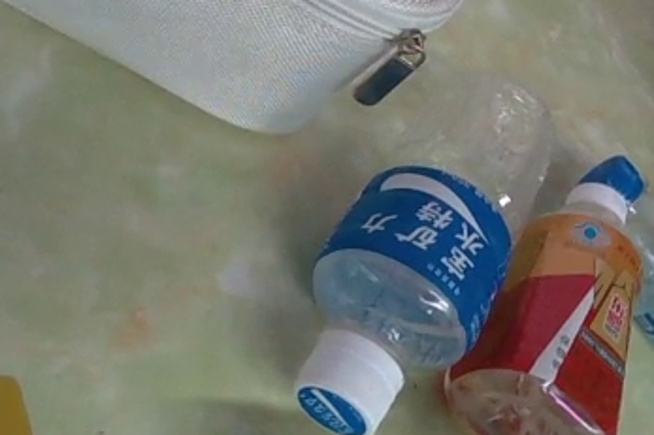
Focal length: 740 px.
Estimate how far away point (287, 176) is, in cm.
30.1
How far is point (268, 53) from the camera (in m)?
0.254
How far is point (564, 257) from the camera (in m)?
0.306
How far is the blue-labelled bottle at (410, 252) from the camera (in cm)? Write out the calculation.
Actual size ≈ 5.9 cm
Opposite edges: (340, 223), (497, 289)
Size in the image = √((497 − 340)² + (289 − 223)²) = 170 px
Distance from the camera = focal length × actual size / size in the image = 740 × 5.9 / 170 = 25.7 cm
